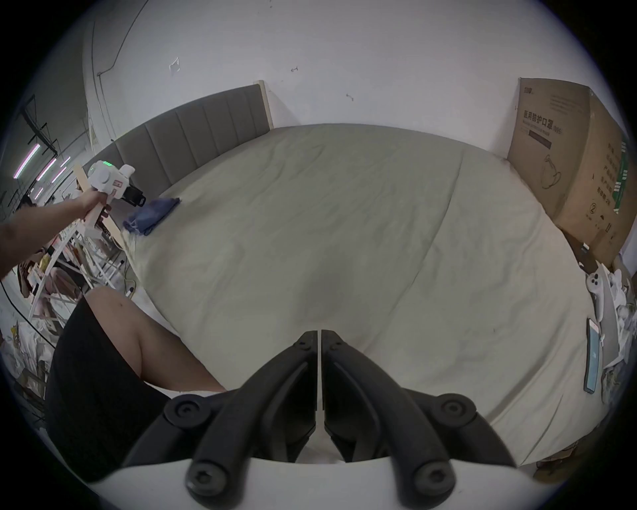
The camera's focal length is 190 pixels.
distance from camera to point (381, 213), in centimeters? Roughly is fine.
about 32 cm
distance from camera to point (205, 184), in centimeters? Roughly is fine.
about 56 cm
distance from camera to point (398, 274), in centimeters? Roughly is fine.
about 23 cm
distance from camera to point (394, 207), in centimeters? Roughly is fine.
about 33 cm
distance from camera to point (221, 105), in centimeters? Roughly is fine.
about 72 cm
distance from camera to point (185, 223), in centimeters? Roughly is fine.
about 40 cm
